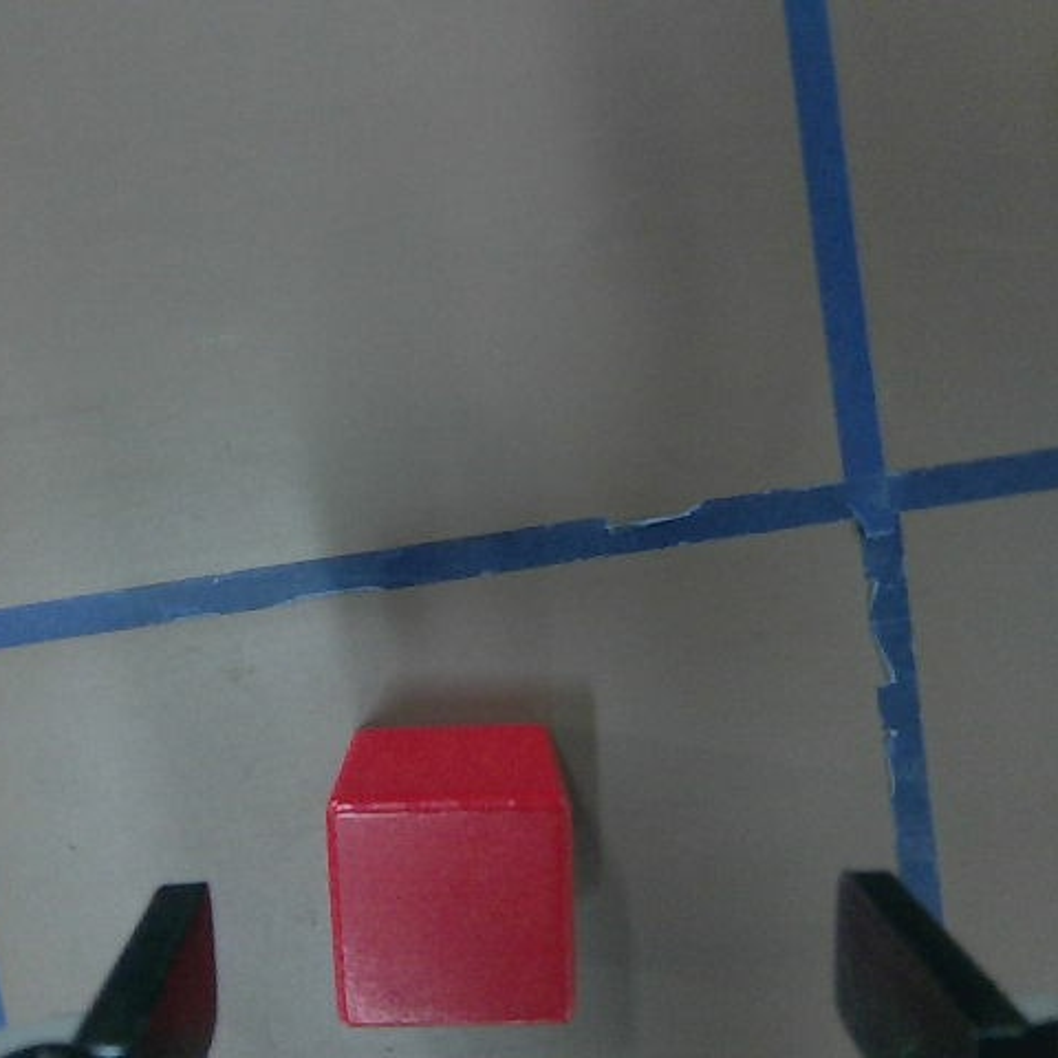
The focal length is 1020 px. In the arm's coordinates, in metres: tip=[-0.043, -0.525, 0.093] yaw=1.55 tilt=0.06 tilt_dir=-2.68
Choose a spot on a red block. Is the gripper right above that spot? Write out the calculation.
Red block: pixel (448, 816)
Spot straight below the gripper: (507, 808)
Offset right in the image ≈ -0.012 m
Offset up in the image ≈ -0.001 m
Image right, in the arm's axes = (cos(yaw), sin(yaw)) = (cos(1.55), sin(1.55)) = (0.021, 1.000)
Image up, in the arm's axes = (-sin(yaw), cos(yaw)) = (-1.000, 0.021)
Move = offset right × image right + offset up × image up = -0.012 × (0.021, 1.000) + (-0.001) × (-1.000, 0.021) = (0.001, -0.012) m
Goal = tip + move = (-0.043, -0.525) + (0.001, -0.012) = (-0.042, -0.537) m
Distance to move = √(0.001² + (-0.012)²) = 0.012 m
Lined up (within 0.02 m)? 0.012 < 0.02, so yes
